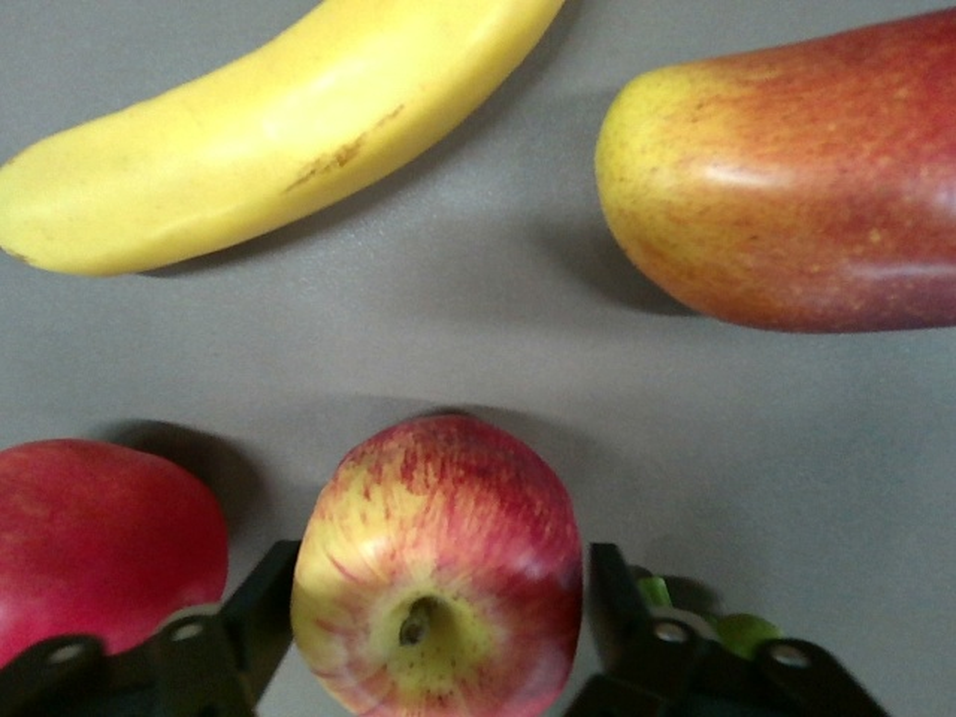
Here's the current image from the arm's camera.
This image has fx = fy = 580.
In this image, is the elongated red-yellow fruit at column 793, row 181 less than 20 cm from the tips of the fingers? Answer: Yep.
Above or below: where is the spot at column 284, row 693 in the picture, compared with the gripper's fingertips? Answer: Below.
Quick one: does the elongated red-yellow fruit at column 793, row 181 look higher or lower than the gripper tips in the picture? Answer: Higher.
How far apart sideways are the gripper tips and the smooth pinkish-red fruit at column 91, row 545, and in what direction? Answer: 3.1 in to the left.
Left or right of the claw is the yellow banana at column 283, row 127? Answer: Left.
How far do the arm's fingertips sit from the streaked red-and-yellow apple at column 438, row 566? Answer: 2.0 in.
